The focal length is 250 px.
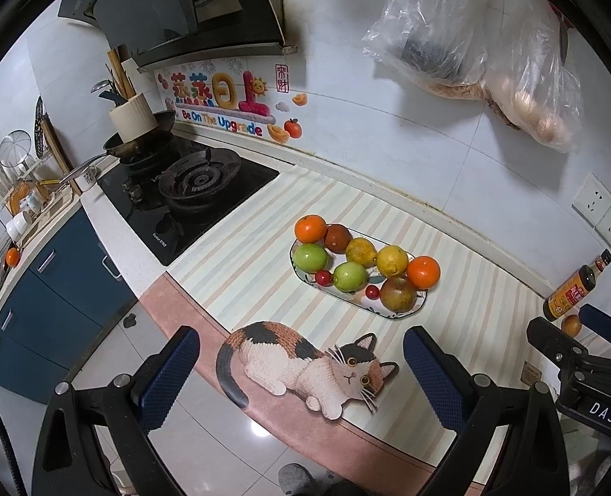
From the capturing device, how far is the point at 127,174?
0.75m

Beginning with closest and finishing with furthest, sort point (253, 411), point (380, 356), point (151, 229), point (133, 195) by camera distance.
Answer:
point (253, 411)
point (380, 356)
point (151, 229)
point (133, 195)

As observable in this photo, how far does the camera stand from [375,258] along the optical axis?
0.45 metres

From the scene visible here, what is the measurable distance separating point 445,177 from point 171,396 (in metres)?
0.58

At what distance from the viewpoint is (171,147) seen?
0.83 m

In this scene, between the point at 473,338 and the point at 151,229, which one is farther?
the point at 151,229

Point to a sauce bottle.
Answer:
(575,287)

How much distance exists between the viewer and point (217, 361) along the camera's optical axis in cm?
37.6

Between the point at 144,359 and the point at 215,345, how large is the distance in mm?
1074

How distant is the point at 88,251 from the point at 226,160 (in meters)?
0.84

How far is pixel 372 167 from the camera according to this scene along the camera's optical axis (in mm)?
580

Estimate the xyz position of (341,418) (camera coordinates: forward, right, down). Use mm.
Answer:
(319, 57, 265)

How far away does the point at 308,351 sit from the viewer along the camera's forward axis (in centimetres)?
39.1

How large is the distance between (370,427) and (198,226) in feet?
1.82

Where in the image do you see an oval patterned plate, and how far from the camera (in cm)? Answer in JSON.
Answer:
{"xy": [410, 309], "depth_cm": 39.9}

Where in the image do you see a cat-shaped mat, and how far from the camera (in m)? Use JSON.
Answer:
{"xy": [298, 364], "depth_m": 0.377}

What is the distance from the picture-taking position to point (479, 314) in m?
0.42

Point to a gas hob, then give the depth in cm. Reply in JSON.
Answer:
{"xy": [185, 186], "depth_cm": 63.1}

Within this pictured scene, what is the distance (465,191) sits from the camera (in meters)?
0.46

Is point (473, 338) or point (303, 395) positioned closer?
point (303, 395)

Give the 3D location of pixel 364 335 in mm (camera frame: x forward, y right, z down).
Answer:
(407, 103, 151)
